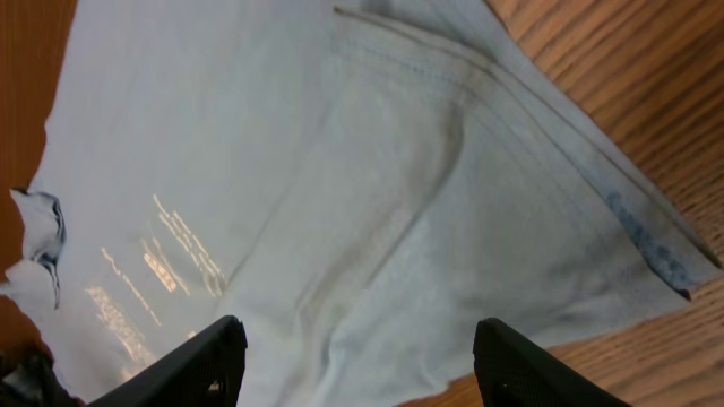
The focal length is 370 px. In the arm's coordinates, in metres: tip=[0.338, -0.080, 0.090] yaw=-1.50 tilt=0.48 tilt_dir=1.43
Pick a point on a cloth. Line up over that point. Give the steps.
Cloth: pixel (328, 174)
Going straight down, the gripper lands at: (452, 214)
Error right in the picture ≈ -0.070 m
Error up in the picture ≈ 0.011 m
Picture right, in the arm's axes = (cos(yaw), sin(yaw)) = (cos(-1.50), sin(-1.50)) = (0.071, -0.997)
Picture up, in the arm's axes = (-sin(yaw), cos(yaw)) = (0.997, 0.071)
Move = error right × picture right + error up × picture up = -0.070 × (0.071, -0.997) + 0.011 × (0.997, 0.071) = (0.006, 0.071) m
Goal = tip + move = (0.338, -0.080) + (0.006, 0.071) = (0.344, -0.009) m
Length of the move = √(0.006² + 0.071²) = 0.071 m
Already lined up (within 0.02 m)? 0.071 ≥ 0.02, so no
